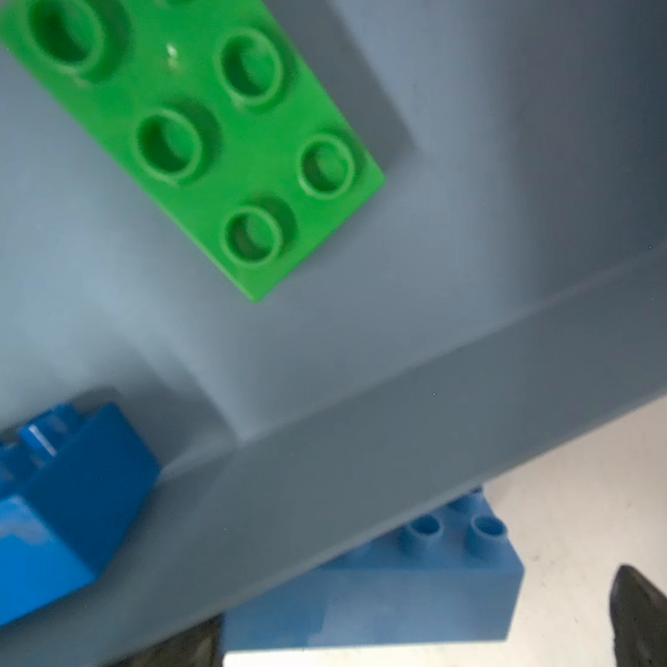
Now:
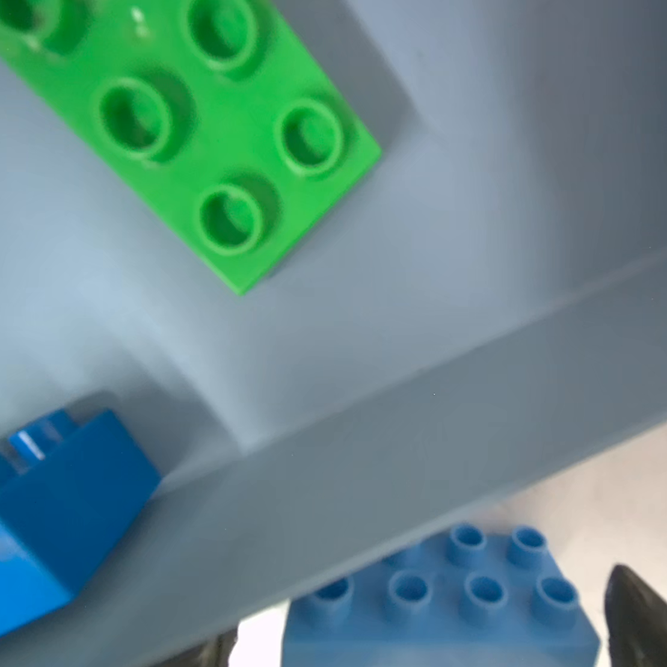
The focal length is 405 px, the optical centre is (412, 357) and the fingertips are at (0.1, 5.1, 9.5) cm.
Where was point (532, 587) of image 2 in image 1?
[467, 525]
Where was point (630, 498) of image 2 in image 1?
[563, 459]
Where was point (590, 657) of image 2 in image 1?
[515, 585]
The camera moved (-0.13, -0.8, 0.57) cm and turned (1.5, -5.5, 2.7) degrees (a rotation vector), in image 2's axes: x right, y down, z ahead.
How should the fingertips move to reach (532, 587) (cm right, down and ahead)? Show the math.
Same point in image 1: (467, 525)
Lens distortion: small
With the camera's turn undone = (467, 525) rotated by (-1.5, 5.5, -2.7) degrees = (517, 537)
Disparity in y = 537 - 587 = -50 px
Pixels from centre = 537 - 357 = 180 px
Depth = (focal length * move down - pixels from centre * move ahead) / disparity = (405 * (-0.8) - 180 * 0.57) / (-50) = (-324 - 102.6) / (-50) = -426.6 / (-50) = 8.5 cm
Right of the camera: about 2.5 cm
Down from the camera: about 4.5 cm
Offset = (right, down, depth) - fingertips = (2.5, 4.5, 8.5) - (0.1, 5.1, 9.5) = (2.4, -0.6, -1.0) cm
Between the fingers? maybe
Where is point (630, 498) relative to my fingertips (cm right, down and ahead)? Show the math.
Same point in image 1: (563, 459)
Lens distortion: small
With the camera's turn undone = (563, 459) rotated by (-1.5, 5.5, -2.7) degrees = (616, 466)
Disparity in y = 466 - 498 = -32 px
Pixels from centre = 466 - 357 = 109 px
Depth = (focal length * move down - pixels from centre * move ahead) / disparity = (405 * (-0.8) - 109 * 0.57) / (-32) = (-324 - 62.13) / (-32) = -386.13 / (-32) = 12.1 cm
Right of the camera: about 6.5 cm
Down from the camera: about 4.0 cm
Offset = (right, down, depth) - fingertips = (6.5, 4.0, 12.1) - (0.1, 5.1, 9.5) = (6.4, -1.1, 2.6) cm
Between the fingers? no
